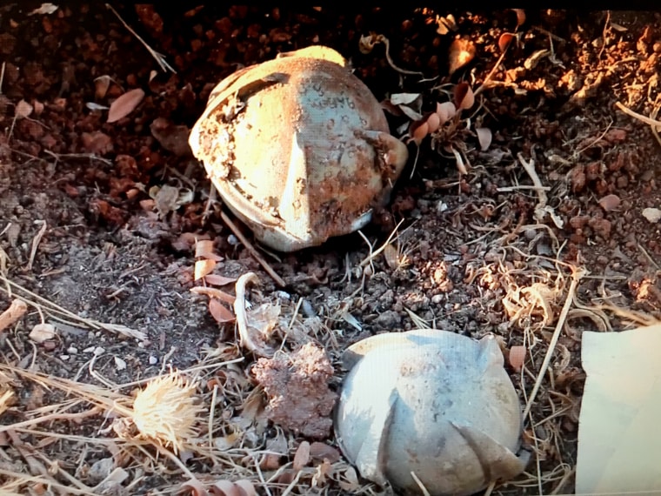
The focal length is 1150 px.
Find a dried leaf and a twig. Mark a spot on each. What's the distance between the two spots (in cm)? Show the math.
Dried leaf: pixel (213, 293), depth ≈ 40.4 cm
Twig: pixel (555, 338), depth ≈ 38.3 cm
Offset across the image ≈ 11.7 cm
Depth offset = 40.4 - 38.3 = 2.1 cm
Distance = sqrt(offset across the image^2 + depth offset^2) = sqrt(11.7^2 + 2.1^2) = 11.9 cm
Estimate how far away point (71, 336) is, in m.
0.384
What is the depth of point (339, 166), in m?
0.405
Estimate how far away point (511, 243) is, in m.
0.411
